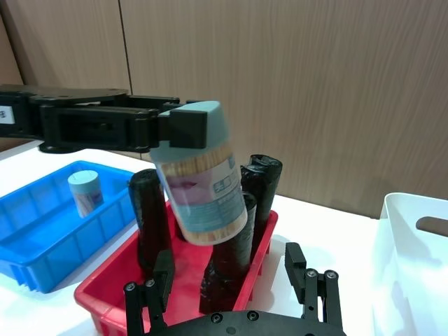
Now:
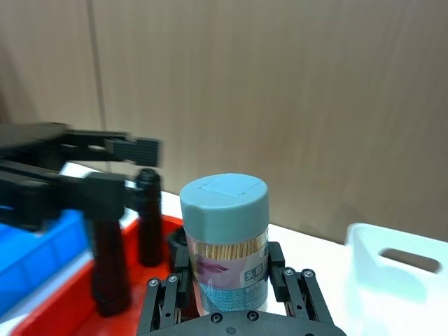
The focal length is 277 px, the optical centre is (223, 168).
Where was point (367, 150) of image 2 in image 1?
[400, 120]
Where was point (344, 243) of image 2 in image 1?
[377, 217]
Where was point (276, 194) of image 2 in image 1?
[307, 171]
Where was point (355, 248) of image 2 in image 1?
[390, 216]
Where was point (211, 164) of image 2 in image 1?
[240, 144]
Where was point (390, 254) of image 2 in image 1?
[429, 226]
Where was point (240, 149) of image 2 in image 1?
[269, 127]
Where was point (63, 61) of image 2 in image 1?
[95, 53]
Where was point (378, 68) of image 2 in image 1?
[412, 33]
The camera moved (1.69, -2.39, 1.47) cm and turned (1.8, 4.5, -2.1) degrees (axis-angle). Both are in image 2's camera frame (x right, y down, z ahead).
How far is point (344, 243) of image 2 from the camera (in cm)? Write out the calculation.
In image 1: (377, 217)
Lens distortion: small
With the camera's turn undone = (377, 217) rotated by (-1.8, -4.5, 2.1) degrees = (349, 229)
Disparity in y = 229 - 243 = -14 px
Pixels from centre = 229 - 168 = 61 px
Depth = (focal length × move down - pixels from centre × move ahead) / disparity = (277 × (-2.39) - 61 × 1.47) / (-14) = (-662.03 - 89.67) / (-14) = -751.7 / (-14) = 53.7 cm
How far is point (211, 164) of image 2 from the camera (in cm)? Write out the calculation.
In image 1: (240, 144)
Lens distortion: small
With the camera's turn undone = (240, 144) rotated by (-1.8, -4.5, 2.1) degrees = (219, 153)
Disparity in y = 153 - 164 = -11 px
Pixels from centre = 153 - 168 = -15 px
Depth = (focal length × move down - pixels from centre × move ahead) / disparity = (277 × (-2.39) - (-15) × 1.47) / (-11) = (-662.03 - (-22.05)) / (-11) = -639.98 / (-11) = 58.2 cm
